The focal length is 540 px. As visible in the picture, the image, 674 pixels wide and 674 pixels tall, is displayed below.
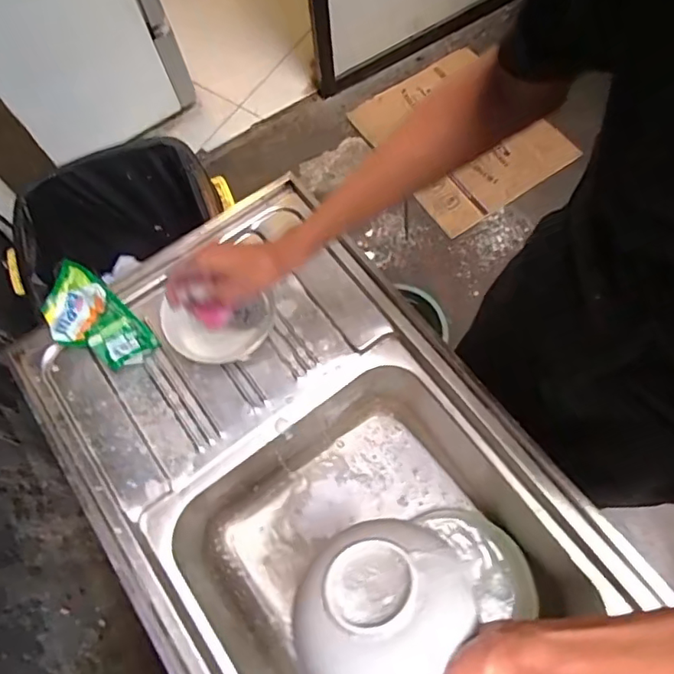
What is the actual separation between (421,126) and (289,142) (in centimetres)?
136.6

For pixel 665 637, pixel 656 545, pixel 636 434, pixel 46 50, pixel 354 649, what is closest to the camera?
pixel 665 637

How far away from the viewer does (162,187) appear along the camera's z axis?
115.8 cm

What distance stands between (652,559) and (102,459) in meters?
1.286

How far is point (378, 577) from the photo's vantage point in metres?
0.469

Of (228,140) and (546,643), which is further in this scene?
(228,140)

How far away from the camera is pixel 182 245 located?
0.765 m

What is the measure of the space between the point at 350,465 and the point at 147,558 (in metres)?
0.313

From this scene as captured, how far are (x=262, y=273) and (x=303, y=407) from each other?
22.9 centimetres

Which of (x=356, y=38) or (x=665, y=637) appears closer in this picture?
(x=665, y=637)

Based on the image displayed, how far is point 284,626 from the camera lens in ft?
2.478

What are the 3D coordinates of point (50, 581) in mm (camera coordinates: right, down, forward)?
(-309, 263, 589)

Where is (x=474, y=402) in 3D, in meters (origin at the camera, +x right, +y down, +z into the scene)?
(0.174, 0.082, 0.683)

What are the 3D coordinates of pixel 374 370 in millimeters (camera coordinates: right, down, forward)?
(50, 45, 724)

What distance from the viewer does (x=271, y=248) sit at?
54.0cm

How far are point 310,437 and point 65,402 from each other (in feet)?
1.121

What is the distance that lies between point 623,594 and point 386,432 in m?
0.376

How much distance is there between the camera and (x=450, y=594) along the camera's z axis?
45.5 centimetres

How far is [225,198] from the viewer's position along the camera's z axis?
1067 mm

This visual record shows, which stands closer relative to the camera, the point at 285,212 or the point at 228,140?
the point at 285,212

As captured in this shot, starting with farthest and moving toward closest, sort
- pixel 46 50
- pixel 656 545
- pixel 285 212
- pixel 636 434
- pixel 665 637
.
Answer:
1. pixel 46 50
2. pixel 656 545
3. pixel 285 212
4. pixel 636 434
5. pixel 665 637

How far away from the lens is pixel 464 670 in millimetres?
416

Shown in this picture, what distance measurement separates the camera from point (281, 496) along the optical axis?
813 millimetres
